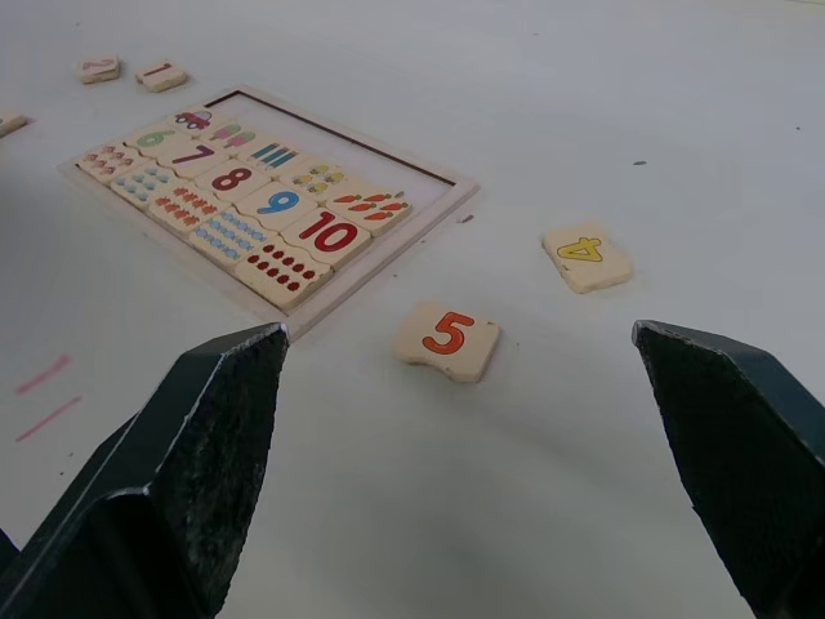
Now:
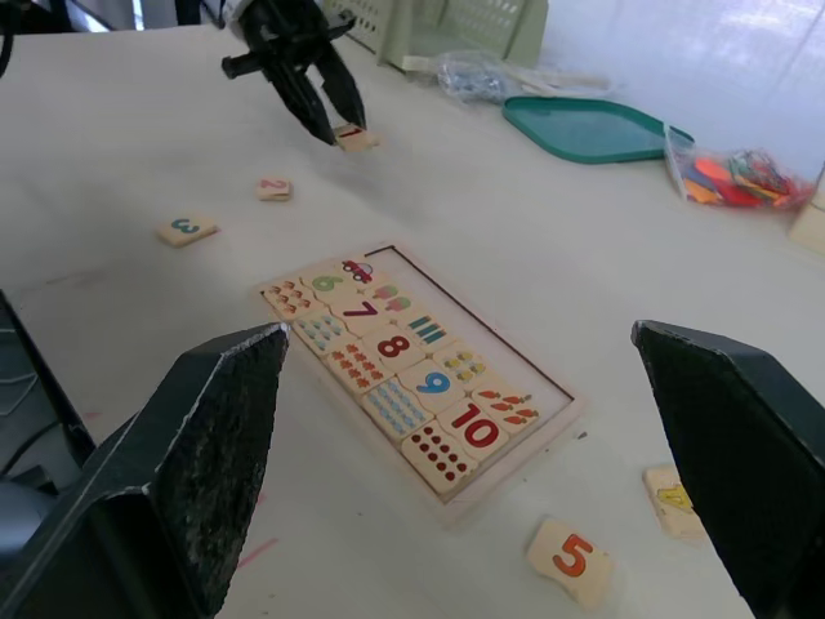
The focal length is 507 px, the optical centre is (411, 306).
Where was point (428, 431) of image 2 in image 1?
[269, 249]
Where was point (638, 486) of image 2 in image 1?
[535, 250]
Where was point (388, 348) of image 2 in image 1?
[225, 182]
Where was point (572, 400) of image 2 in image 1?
[454, 185]
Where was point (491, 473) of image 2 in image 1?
[349, 275]
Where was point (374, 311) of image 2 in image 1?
[210, 152]
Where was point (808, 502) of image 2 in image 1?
on the gripper
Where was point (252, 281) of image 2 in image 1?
[65, 159]
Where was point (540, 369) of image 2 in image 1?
[413, 164]
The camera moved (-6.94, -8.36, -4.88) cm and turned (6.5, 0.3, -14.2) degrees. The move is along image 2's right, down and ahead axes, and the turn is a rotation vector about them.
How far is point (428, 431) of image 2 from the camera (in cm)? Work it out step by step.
Match in image 1: (269, 249)
Lens distortion: small
With the camera's turn undone = (269, 249) rotated by (-6.5, -0.3, 14.2) degrees = (279, 273)
Shift in y = 273 - 431 = -158 px
Pixels from centre = 273 - 306 = -33 px
Depth = (focal length * move down - pixels from centre * move ahead) / shift = (507 * (-8.36) - (-33) * (-4.88)) / (-158) = (-4238.52 - 161.04) / (-158) = -4399.56 / (-158) = 27.8 cm
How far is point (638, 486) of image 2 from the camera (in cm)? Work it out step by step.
Match in image 1: (535, 250)
Lens distortion: small
With the camera's turn undone = (535, 250) rotated by (-6.5, -0.3, 14.2) degrees = (535, 339)
Shift in y = 339 - 486 = -147 px
Pixels from centre = 339 - 306 = 33 px
Depth = (focal length * move down - pixels from centre * move ahead) / shift = (507 * (-8.36) - 33 * (-4.88)) / (-147) = (-4238.52 - (-161.04)) / (-147) = -4077.48 / (-147) = 27.7 cm
